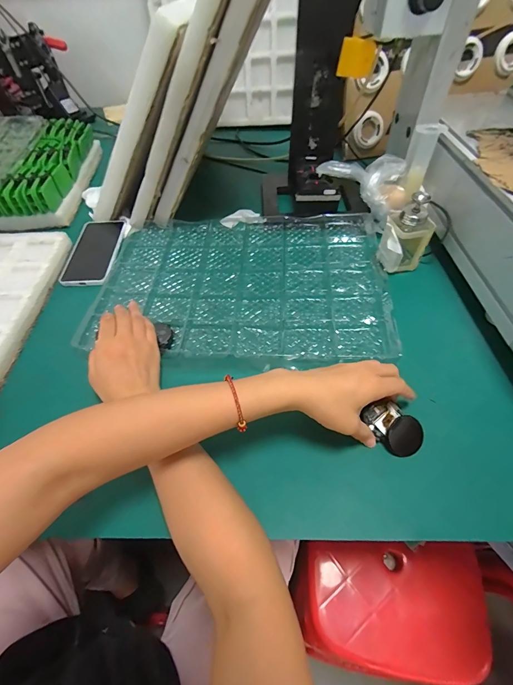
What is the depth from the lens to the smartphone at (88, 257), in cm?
55.5
